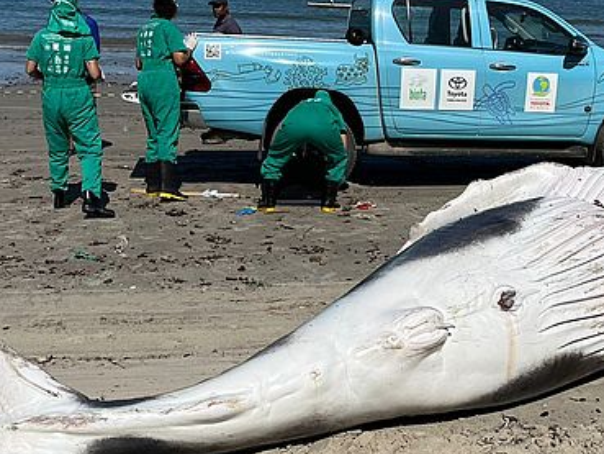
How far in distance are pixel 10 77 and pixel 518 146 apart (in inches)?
539

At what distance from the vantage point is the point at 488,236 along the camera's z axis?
4.68m

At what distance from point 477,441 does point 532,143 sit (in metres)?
6.17

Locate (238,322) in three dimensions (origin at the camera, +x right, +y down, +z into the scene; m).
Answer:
(-0.40, 0.60, 6.06)

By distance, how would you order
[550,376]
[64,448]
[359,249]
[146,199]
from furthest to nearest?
[146,199] > [359,249] > [550,376] > [64,448]

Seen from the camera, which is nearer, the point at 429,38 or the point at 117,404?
the point at 117,404

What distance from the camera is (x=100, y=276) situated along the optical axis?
695 centimetres

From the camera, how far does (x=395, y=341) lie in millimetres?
4029

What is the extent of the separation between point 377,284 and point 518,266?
2.29 ft

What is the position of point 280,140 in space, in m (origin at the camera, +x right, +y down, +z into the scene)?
(-0.19, -0.78, 8.64)

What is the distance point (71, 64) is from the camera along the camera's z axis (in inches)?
327

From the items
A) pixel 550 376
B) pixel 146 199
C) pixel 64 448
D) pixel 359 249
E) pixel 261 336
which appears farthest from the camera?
pixel 146 199

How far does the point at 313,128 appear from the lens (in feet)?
28.2

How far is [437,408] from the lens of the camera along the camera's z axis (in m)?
4.28

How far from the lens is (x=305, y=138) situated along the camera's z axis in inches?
339

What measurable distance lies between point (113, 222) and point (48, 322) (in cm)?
243

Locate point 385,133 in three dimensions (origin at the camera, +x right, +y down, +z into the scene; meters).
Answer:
(0.86, -0.96, 9.75)

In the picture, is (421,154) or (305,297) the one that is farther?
(421,154)

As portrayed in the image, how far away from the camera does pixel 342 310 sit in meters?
4.20

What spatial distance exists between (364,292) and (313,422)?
68 cm

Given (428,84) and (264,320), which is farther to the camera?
(428,84)

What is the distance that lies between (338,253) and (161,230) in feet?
5.28

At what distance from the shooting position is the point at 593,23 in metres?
46.8
